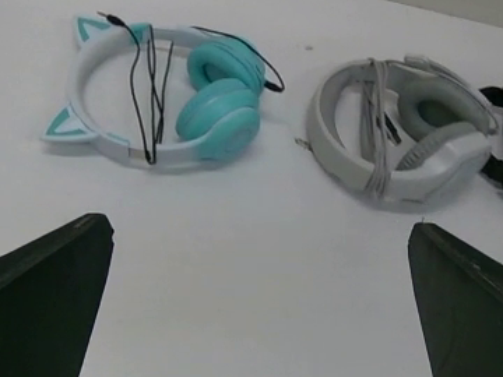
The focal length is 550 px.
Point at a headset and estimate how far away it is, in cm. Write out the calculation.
Position in the image: (445, 113)
Endpoints: (313, 99), (488, 157)
Size in pixels = √((488 − 313)² + (157 − 99)²) = 184 px
Actual size ≈ 20.6 cm
Distance = focal length × actual size / size in pixels = 550 × 20.6 / 184 = 61.6 cm
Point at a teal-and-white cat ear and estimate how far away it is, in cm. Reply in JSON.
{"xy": [66, 127], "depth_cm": 51.6}
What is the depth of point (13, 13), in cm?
59.3
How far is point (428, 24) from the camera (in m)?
0.87
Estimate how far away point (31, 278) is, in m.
0.10
